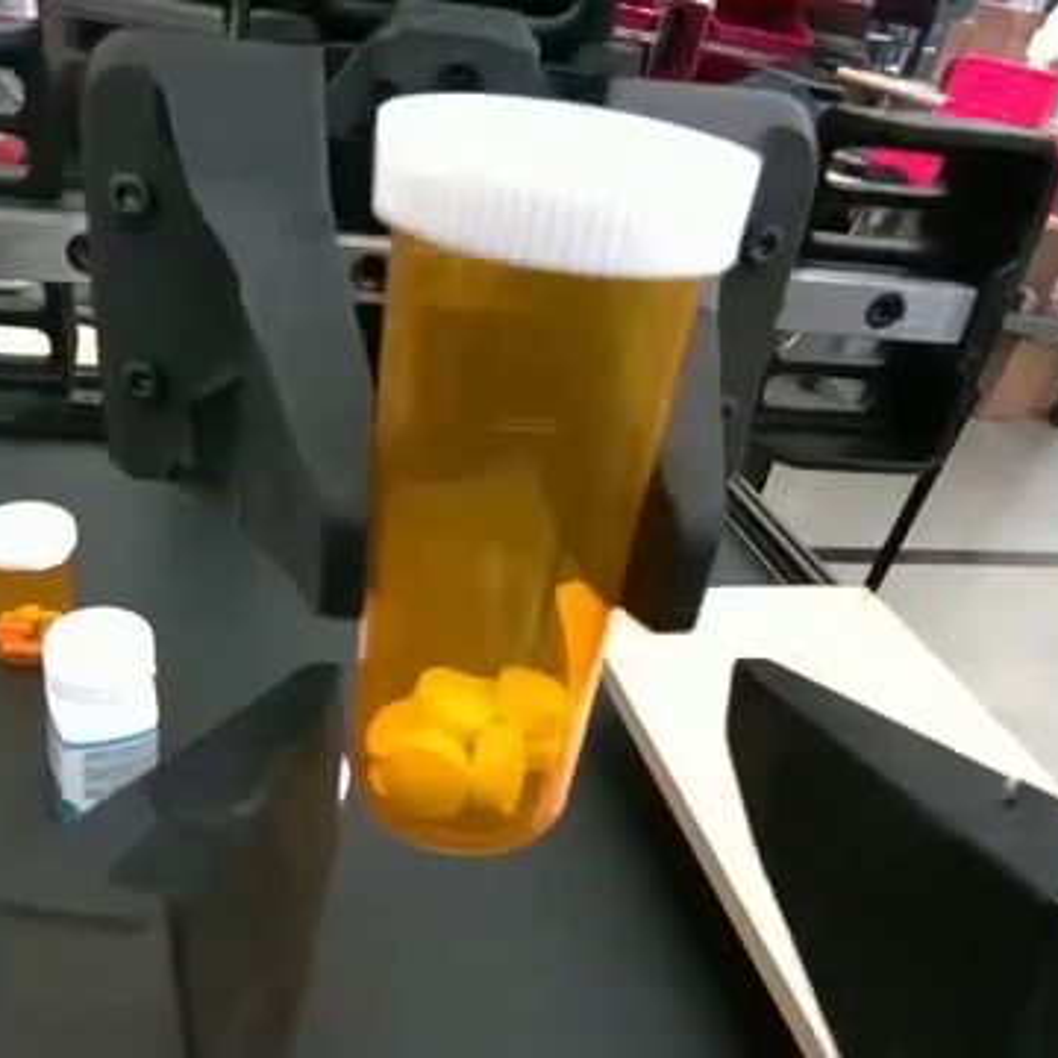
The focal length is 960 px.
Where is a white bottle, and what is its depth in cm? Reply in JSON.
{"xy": [101, 642], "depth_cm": 35.6}
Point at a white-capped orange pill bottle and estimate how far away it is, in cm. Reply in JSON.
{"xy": [565, 207], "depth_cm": 6.1}
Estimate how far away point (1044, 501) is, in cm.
289.2
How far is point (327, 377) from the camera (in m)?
0.088
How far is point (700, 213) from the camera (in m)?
0.063
